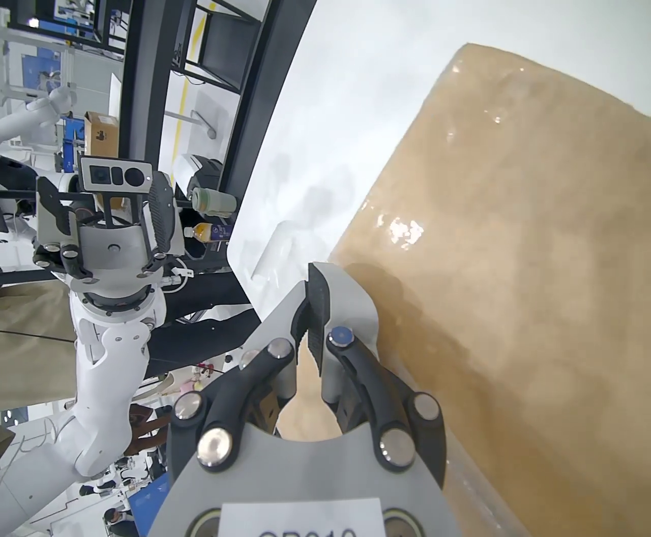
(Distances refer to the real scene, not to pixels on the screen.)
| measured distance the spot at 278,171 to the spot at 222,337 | 0.67 meters |
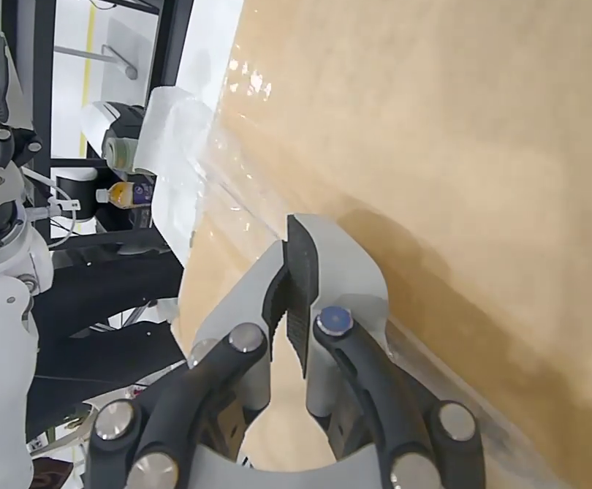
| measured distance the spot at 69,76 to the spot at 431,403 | 2.69 meters |
